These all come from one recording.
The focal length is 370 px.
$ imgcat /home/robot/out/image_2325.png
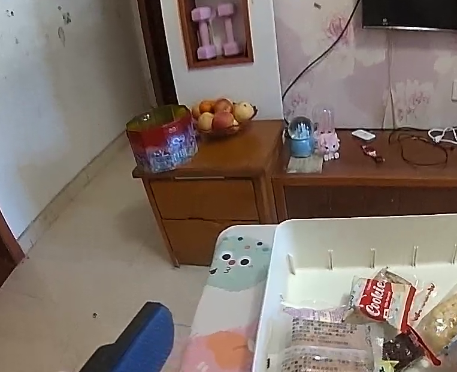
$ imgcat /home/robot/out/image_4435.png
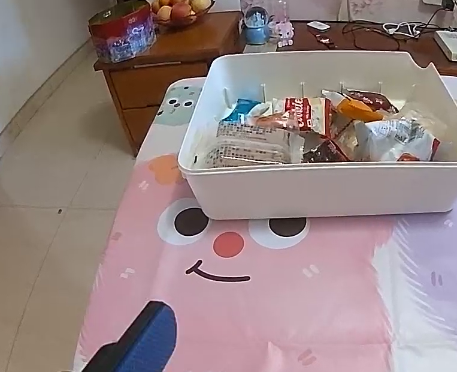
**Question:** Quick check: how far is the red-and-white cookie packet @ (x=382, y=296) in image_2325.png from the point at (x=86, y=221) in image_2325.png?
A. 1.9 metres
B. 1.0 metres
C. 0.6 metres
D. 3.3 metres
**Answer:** A

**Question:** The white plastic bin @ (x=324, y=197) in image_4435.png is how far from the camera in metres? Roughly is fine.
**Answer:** 0.4 metres

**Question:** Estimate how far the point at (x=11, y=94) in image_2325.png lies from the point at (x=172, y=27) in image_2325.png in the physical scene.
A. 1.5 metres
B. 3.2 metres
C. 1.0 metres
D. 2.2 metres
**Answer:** C

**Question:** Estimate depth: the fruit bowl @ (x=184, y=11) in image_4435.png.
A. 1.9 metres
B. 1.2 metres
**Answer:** B

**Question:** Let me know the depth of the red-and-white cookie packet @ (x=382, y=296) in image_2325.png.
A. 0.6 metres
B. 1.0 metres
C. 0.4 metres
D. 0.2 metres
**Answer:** C

